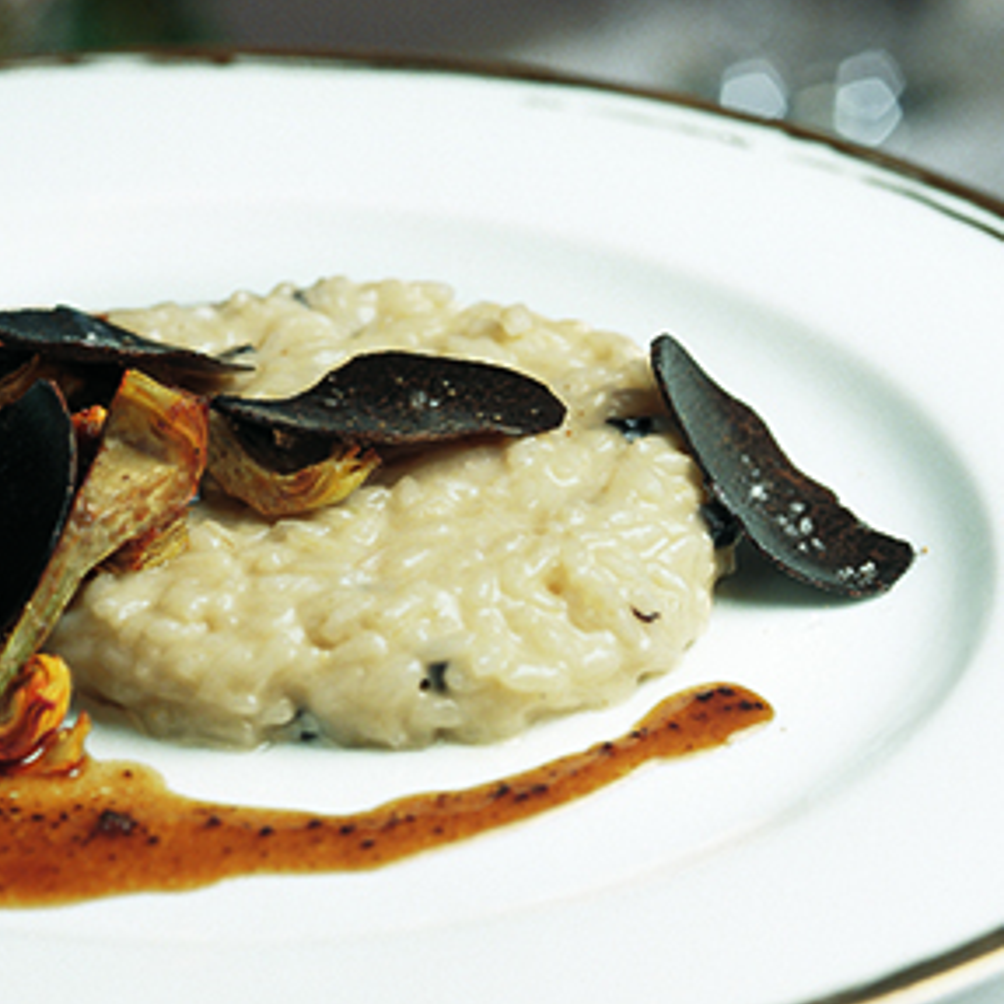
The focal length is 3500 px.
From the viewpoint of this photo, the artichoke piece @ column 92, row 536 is 44.4 cm away.
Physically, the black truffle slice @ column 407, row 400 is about 4.5 cm in length.
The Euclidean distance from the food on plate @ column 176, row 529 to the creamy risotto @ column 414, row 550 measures 3.1 cm.
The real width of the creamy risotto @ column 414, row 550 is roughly 8.5 cm.
